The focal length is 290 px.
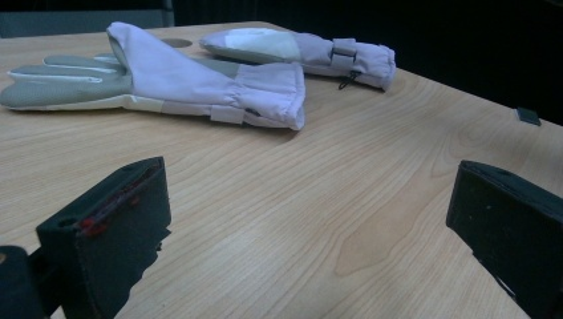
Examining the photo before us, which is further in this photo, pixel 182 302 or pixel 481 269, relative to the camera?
pixel 481 269

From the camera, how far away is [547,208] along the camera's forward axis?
0.207ft

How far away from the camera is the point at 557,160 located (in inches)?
10.56

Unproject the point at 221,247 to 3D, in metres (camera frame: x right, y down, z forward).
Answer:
(-0.032, 0.046, 0.150)

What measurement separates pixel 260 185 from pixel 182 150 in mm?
67

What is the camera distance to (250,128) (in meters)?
0.253

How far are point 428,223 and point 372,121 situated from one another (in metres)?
0.134

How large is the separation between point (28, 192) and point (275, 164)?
0.494ft

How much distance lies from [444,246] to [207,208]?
5.60 inches

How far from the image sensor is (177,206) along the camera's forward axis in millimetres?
170

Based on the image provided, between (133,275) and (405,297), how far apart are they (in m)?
0.126

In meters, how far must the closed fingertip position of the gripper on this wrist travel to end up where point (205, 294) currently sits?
0.071

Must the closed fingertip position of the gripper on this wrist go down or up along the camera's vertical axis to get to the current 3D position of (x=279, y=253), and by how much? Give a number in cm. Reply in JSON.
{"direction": "down", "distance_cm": 4.2}

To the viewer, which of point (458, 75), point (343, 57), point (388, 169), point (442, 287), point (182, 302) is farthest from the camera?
point (458, 75)

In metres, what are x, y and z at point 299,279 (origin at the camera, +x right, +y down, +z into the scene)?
(0.009, 0.059, 0.141)

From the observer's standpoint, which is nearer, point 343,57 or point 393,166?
point 393,166

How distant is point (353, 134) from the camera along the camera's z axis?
10.46 inches

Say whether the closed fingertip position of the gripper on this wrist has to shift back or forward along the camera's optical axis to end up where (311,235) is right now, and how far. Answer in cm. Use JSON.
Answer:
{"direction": "forward", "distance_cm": 5.1}

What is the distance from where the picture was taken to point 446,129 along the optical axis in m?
0.299

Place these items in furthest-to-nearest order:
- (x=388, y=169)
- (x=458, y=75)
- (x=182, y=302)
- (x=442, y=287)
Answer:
(x=458, y=75) > (x=388, y=169) > (x=442, y=287) > (x=182, y=302)

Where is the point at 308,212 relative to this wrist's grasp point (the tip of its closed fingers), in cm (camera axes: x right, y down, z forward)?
(0.7, 2.5, 6.6)

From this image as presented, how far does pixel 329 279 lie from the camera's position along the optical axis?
143mm

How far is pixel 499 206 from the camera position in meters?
0.072

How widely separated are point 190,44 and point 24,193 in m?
0.333

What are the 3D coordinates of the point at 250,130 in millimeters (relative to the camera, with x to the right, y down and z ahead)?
(-27, -25, 249)

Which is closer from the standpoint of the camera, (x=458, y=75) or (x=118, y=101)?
(x=118, y=101)

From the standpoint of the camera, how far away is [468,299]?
0.471 ft
